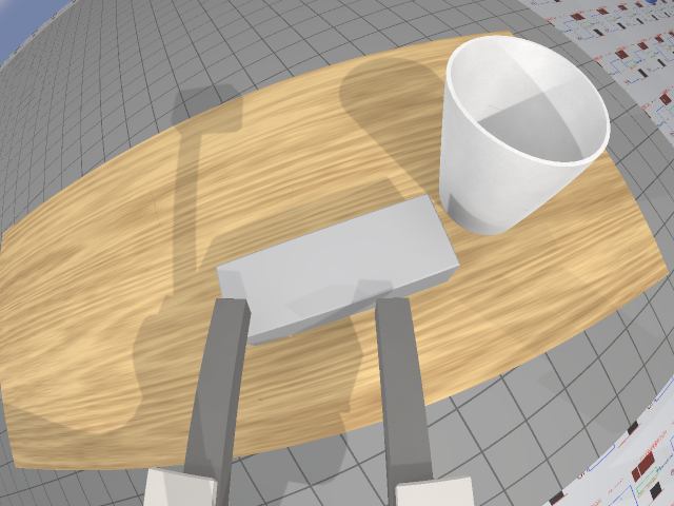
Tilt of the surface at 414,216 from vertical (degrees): 90
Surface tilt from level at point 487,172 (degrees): 85
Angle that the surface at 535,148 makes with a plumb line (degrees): 6
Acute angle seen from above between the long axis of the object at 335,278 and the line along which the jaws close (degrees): 17
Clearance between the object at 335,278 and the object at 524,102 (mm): 12
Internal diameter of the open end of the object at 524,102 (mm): 69
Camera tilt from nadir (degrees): 19
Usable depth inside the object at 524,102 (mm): 82
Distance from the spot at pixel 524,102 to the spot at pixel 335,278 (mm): 135
